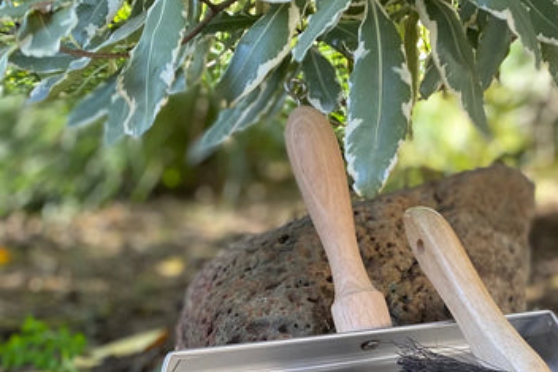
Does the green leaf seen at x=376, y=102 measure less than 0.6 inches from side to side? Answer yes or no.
no

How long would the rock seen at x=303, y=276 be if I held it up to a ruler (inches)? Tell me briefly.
9.0 inches or so.

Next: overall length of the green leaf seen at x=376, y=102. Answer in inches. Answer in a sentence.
I make the green leaf seen at x=376, y=102 about 4.0 inches.

